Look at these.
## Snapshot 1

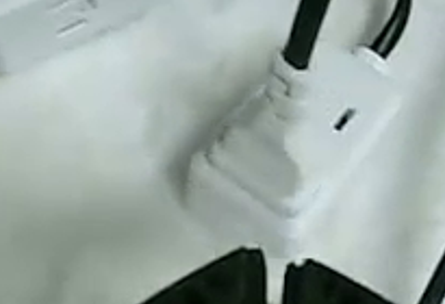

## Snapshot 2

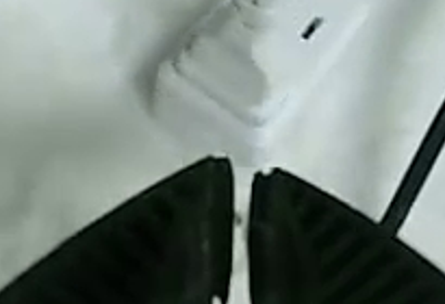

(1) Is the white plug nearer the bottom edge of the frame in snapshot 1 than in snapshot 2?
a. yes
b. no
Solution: a.
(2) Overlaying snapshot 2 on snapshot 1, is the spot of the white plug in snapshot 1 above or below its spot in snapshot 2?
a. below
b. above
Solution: a.
